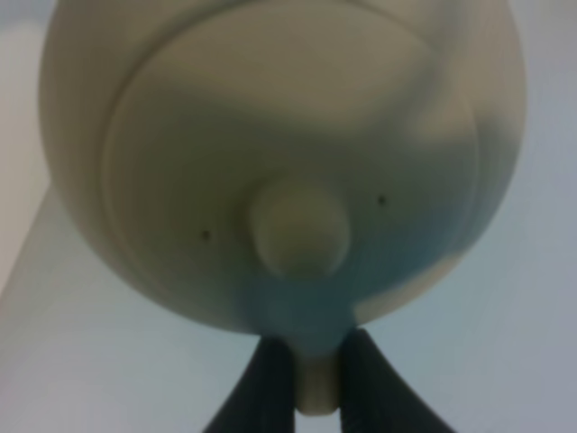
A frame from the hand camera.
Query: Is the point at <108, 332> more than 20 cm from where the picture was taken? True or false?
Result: true
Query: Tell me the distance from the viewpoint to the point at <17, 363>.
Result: approx. 41.4 cm
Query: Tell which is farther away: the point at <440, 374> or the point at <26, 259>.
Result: the point at <26, 259>
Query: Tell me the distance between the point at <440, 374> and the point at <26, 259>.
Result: approx. 27.3 cm
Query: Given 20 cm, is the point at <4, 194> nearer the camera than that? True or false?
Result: false
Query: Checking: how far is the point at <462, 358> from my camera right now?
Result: approx. 30.1 cm
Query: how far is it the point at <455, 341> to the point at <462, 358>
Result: approx. 1.2 cm
